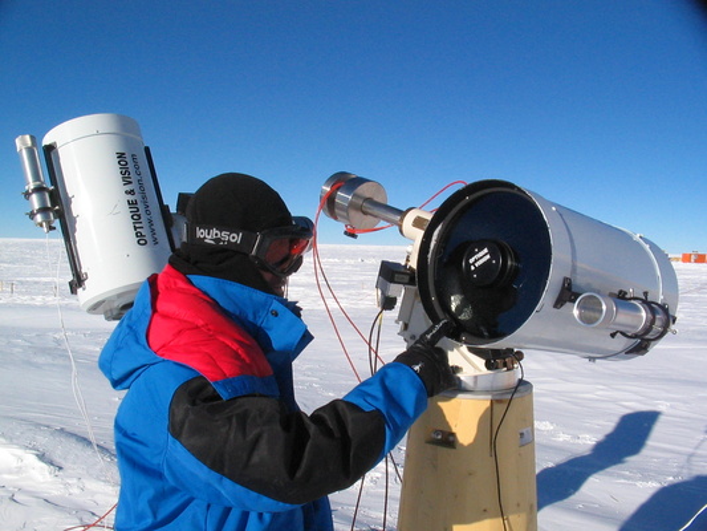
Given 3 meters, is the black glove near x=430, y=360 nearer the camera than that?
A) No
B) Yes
B
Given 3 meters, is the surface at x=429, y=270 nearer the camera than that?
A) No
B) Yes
B
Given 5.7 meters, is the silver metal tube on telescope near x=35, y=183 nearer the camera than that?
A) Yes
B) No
A
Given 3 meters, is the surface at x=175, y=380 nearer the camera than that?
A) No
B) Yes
B
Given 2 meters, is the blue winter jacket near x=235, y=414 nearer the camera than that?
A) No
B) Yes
B
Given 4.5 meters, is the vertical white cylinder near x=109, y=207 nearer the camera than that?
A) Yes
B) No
A
